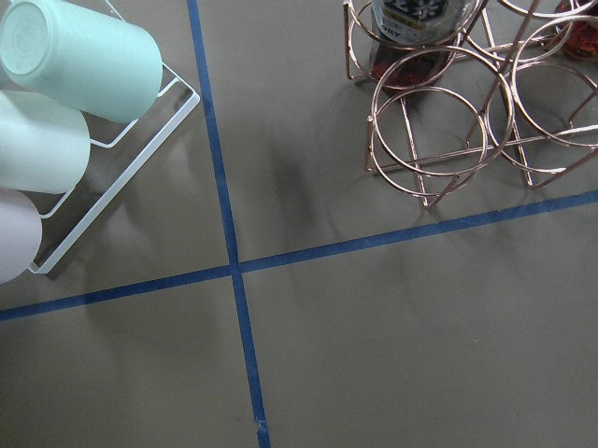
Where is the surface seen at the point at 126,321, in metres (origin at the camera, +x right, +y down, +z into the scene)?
(-0.158, 0.087, 0.397)

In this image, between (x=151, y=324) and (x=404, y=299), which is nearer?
(x=404, y=299)

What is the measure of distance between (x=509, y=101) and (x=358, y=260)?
0.172 metres

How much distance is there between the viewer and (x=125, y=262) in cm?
40.5

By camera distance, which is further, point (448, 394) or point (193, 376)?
point (193, 376)

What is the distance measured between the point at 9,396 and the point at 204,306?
0.203 meters

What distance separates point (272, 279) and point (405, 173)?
5.95 inches

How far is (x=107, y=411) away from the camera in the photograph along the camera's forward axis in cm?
38.8

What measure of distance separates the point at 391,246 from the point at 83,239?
0.942 feet

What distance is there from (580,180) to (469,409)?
21.1 cm

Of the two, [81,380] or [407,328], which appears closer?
[407,328]

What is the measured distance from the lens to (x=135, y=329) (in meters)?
0.395

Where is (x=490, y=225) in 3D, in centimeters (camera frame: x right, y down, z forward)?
(16.1, -0.1, 36.8)

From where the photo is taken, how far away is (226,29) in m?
0.426

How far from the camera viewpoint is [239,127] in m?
0.409

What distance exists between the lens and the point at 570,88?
0.375m

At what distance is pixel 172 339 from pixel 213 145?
182 mm

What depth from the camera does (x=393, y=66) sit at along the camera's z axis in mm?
278

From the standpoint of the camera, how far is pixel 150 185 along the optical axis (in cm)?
41.3

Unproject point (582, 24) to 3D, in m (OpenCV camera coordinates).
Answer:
(0.230, -0.164, 0.350)

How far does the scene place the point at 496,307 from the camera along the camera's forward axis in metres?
0.358
